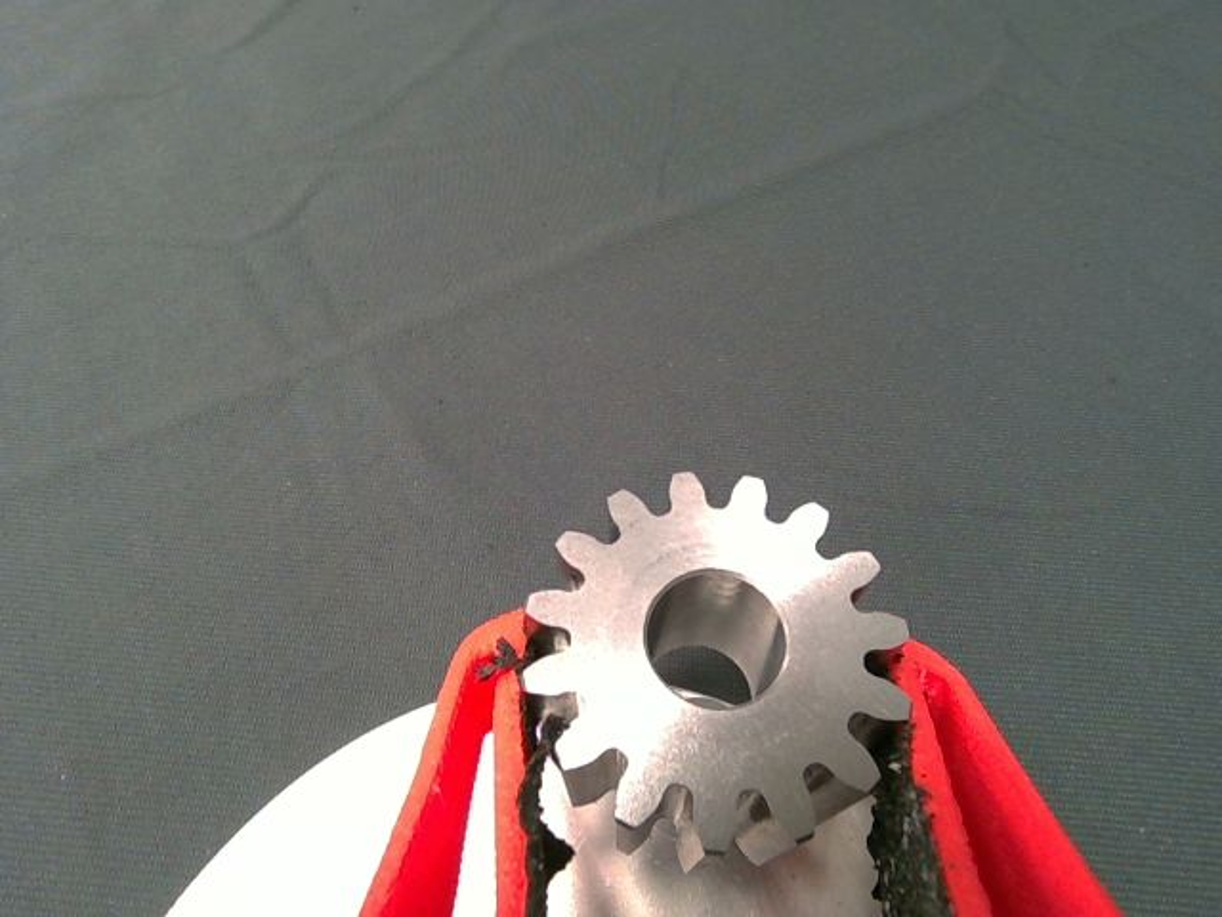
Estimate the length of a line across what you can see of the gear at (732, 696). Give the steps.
True size ≈ 3.8 cm
Endpoints: (659, 517), (793, 845)
Size in the image = √((793 - 659)² + (845 - 517)²) = 354 px
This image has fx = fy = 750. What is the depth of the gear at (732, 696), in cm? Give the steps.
Distance = focal length · true size / size in the image = 750 · 3.8 / 354 = 8.1 cm
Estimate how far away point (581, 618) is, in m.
0.083
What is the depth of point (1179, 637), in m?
0.146
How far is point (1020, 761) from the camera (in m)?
0.134
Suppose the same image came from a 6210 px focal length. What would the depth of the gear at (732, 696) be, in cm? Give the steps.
Distance = focal length · true size / size in the image = 6210 · 3.8 / 354 = 66.7 cm
